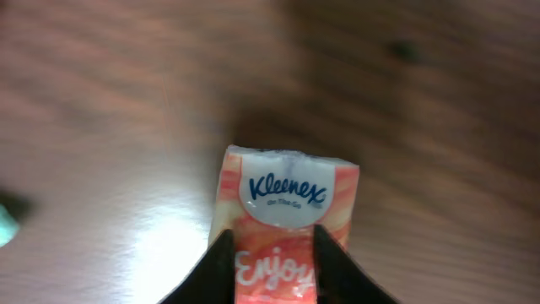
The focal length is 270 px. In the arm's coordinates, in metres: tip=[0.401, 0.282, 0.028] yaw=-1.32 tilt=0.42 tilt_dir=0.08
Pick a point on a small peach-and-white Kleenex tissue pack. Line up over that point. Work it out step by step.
Small peach-and-white Kleenex tissue pack: at (287, 190)
Spot straight below the gripper: (266, 251)
Error right in the picture ≈ 0.005 m
Error up in the picture ≈ 0.023 m
Picture right, in the arm's axes = (cos(yaw), sin(yaw)) = (cos(-1.32), sin(-1.32)) = (0.248, -0.969)
Picture up, in the arm's axes = (-sin(yaw), cos(yaw)) = (0.969, 0.248)
Move = error right × picture right + error up × picture up = 0.005 × (0.248, -0.969) + 0.023 × (0.969, 0.248) = (0.024, 0.001) m
New position = tip + move = (0.401, 0.282) + (0.024, 0.001) = (0.425, 0.283) m
Distance to move = √(0.024² + 0.001²) = 0.024 m
Lined up to begin with (within 0.02 m)? 0.024 ≥ 0.02, so no
